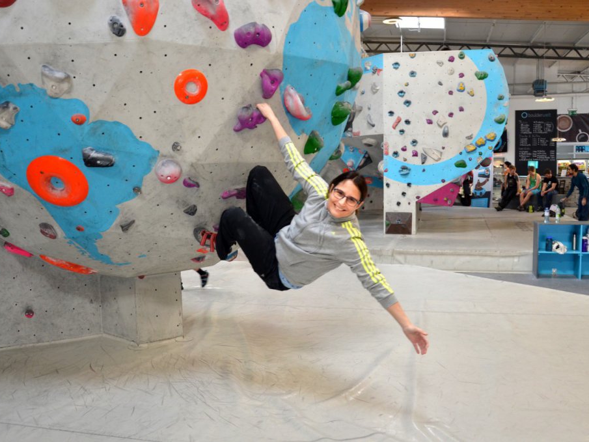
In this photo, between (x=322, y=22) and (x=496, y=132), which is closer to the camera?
(x=322, y=22)

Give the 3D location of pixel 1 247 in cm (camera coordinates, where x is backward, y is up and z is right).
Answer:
(-396, -18, -204)

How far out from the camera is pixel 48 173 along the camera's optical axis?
273 centimetres

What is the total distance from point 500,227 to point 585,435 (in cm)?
857

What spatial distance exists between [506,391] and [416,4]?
8.01 metres

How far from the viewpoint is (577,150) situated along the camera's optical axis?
2190 centimetres

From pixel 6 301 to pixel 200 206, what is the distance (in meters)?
1.94

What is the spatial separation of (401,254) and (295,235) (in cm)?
547

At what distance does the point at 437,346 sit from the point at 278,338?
1170mm

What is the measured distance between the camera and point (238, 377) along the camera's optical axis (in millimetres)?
3577

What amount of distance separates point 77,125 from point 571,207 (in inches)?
634

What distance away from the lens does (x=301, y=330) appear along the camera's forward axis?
4576 mm

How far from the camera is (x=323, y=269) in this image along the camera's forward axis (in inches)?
121

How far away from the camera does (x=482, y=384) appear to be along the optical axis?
11.3ft

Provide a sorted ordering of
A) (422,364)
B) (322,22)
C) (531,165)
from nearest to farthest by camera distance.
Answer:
(322,22), (422,364), (531,165)

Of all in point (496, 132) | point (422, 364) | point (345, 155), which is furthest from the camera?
point (345, 155)

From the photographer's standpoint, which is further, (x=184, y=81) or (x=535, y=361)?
(x=535, y=361)

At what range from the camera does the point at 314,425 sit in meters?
2.95

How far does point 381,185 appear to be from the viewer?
41.9 ft

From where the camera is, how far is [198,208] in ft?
10.1

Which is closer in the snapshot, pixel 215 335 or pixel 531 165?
pixel 215 335

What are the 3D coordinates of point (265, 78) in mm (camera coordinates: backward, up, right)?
(-2777, 689, -142)

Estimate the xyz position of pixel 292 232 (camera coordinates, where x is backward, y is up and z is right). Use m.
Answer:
(-2.97, -0.06, -0.01)
